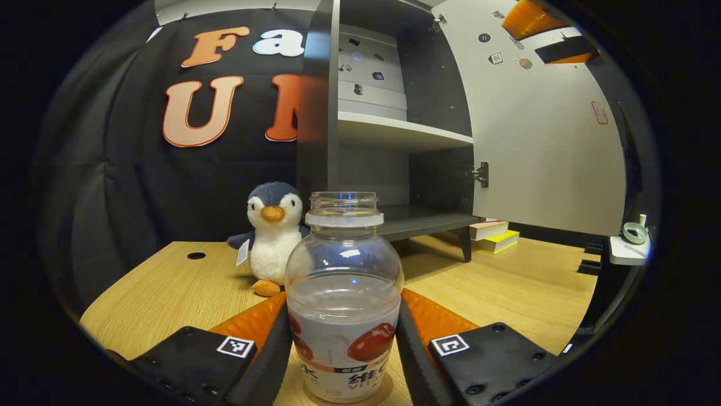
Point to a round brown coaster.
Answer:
(376, 397)

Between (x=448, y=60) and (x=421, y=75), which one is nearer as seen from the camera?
(x=448, y=60)

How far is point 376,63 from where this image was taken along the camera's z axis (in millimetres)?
607

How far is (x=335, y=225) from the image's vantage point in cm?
9.7

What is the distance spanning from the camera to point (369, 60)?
59.6cm

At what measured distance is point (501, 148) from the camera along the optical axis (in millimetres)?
361

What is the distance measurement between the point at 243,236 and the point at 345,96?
527 millimetres

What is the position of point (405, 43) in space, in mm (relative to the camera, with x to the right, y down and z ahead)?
(202, -716, 591)

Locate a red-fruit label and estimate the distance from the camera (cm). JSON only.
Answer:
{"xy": [339, 341], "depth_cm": 8.1}

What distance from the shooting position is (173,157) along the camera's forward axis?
49.9 cm

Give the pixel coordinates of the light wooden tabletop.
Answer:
[514, 291]

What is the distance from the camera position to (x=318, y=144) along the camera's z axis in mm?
321

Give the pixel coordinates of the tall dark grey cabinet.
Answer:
(317, 107)

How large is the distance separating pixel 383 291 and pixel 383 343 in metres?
0.039

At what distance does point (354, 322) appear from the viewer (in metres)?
0.083

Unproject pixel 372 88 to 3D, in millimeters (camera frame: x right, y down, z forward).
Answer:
(49, -427, 598)

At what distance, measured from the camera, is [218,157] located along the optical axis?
1.864 ft

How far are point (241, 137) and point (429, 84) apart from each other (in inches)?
25.44

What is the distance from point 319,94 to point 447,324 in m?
0.381

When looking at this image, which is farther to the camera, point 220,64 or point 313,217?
point 220,64

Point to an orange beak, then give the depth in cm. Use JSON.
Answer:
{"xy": [274, 215], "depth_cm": 32.9}
